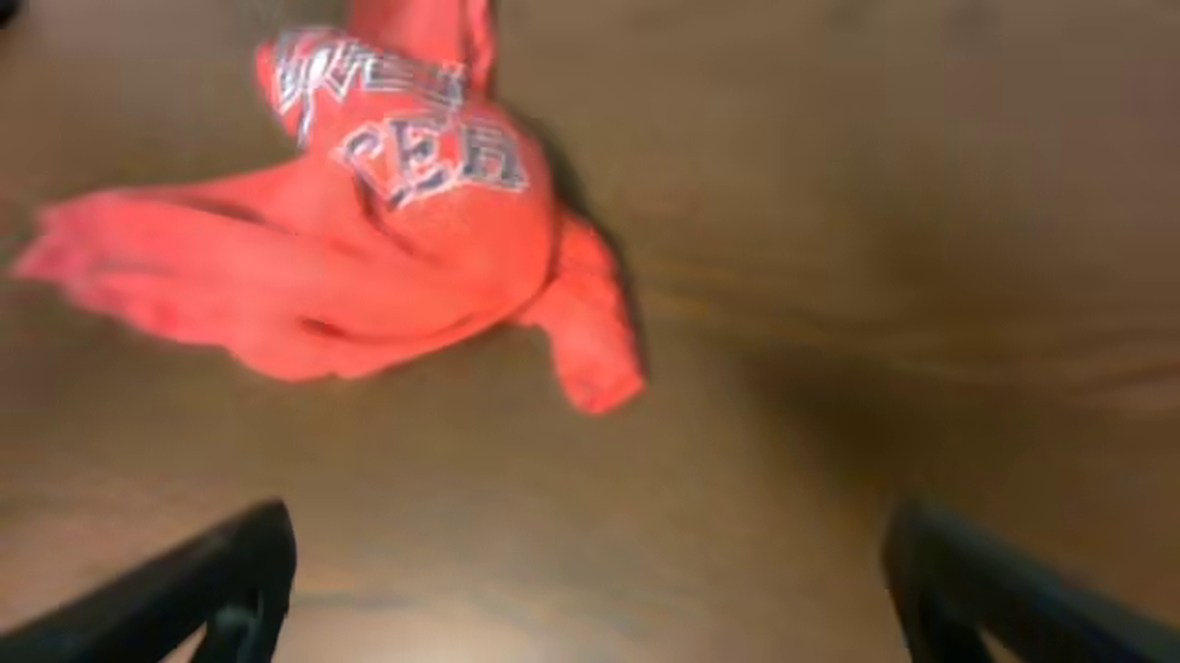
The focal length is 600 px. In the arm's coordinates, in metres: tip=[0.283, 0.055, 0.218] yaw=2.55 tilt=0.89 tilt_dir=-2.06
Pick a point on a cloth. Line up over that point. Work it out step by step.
Cloth: pixel (329, 264)
Where the gripper would land: (644, 599)
Gap right in the image ≈ -0.170 m
Gap up in the image ≈ 0.170 m
Image right, in the arm's axes = (cos(yaw), sin(yaw)) = (cos(2.55), sin(2.55)) = (-0.830, 0.558)
Image up, in the arm's axes = (-sin(yaw), cos(yaw)) = (-0.558, -0.830)
Move = gap right × image right + gap up × image up = -0.170 × (-0.830, 0.558) + 0.170 × (-0.558, -0.830) = (0.046, -0.236) m
Target = tip + move = (0.283, 0.055) + (0.046, -0.236) = (0.329, -0.181) m
Length of the move = √(0.046² + (-0.236)²) = 0.240 m
Lined up before the move (within 0.02 m)? 0.240 ≥ 0.02, so no
